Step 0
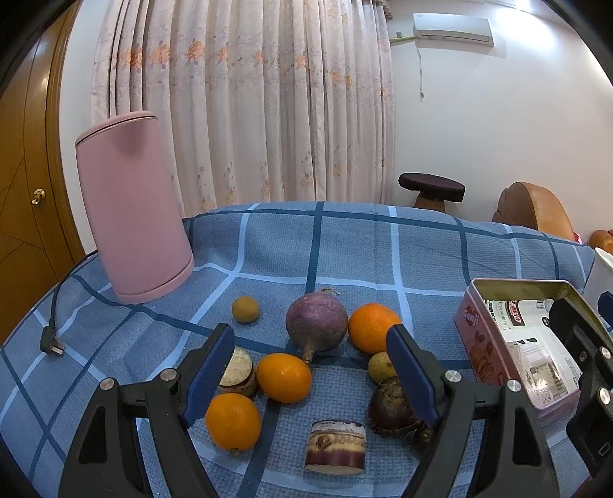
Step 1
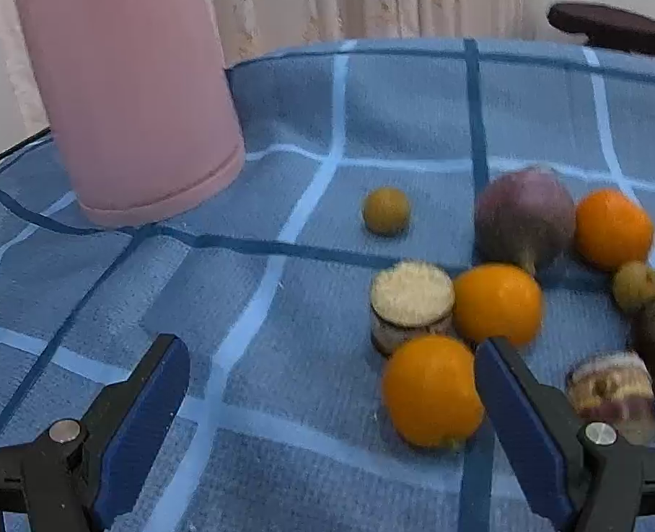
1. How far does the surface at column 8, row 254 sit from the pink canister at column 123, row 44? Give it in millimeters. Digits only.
168
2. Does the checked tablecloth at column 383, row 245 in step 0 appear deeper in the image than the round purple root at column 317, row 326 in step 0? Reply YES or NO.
YES
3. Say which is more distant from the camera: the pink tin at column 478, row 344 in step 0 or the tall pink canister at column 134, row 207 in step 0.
tall pink canister
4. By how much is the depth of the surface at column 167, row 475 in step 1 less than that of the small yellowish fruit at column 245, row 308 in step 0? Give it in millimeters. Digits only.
69
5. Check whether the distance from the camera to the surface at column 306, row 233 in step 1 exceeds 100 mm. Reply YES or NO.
YES
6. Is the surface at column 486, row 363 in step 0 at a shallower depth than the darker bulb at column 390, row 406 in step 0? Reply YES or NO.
NO
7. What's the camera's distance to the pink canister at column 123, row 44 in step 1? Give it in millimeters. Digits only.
212
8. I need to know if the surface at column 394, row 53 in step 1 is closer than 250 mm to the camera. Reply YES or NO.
NO
